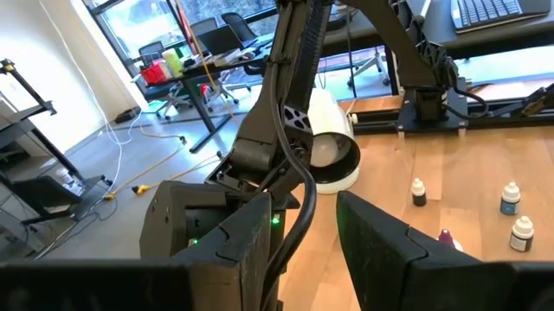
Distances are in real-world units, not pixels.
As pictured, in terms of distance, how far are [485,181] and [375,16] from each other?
0.301m

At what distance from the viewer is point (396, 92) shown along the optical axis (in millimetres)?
855

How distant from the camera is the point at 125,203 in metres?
2.647

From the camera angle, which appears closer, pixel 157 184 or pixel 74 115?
pixel 157 184

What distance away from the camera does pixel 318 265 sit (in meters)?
0.411

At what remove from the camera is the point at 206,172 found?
8.532 feet

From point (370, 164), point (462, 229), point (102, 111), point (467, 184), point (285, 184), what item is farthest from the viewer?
point (102, 111)

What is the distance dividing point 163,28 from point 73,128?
2.169 metres

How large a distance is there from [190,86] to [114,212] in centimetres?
151.2

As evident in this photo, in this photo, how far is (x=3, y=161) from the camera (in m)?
3.624

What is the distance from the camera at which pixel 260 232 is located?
74mm

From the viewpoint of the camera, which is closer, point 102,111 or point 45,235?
point 45,235

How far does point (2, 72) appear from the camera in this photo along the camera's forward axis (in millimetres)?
2304

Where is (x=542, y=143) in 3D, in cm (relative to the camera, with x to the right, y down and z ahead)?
(42.8, -2.3, 45.0)

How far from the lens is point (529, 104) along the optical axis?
469 mm

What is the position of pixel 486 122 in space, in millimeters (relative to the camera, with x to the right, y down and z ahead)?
(384, -66, 513)

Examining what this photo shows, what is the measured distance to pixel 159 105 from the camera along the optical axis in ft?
15.737

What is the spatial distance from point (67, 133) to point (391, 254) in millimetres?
5504

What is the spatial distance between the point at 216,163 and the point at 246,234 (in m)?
2.673

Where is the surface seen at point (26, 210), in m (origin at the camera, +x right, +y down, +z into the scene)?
(-2.592, 0.538, 2.837)

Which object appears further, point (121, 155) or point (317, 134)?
point (121, 155)

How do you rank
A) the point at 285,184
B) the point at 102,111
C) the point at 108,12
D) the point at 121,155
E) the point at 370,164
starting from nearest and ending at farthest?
the point at 285,184 < the point at 370,164 < the point at 121,155 < the point at 108,12 < the point at 102,111

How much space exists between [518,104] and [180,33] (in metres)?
4.511
